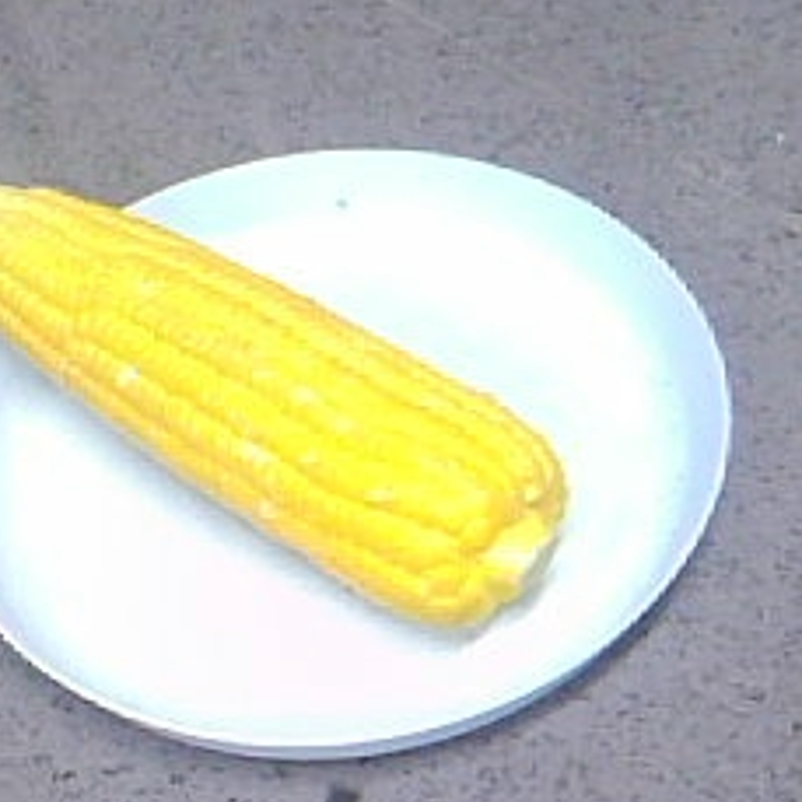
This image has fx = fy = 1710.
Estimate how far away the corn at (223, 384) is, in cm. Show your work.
Real size ≈ 4.9 cm
Edge pixels: (170, 468), (285, 288)
Size in pixels = √((285 - 170)² + (468 - 288)²) = 214 px
Distance = focal length × real size / size in pixels = 1710 × 4.9 / 214 = 39.2 cm
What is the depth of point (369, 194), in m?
0.455
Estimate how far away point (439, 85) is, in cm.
50.1
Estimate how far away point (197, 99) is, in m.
0.509
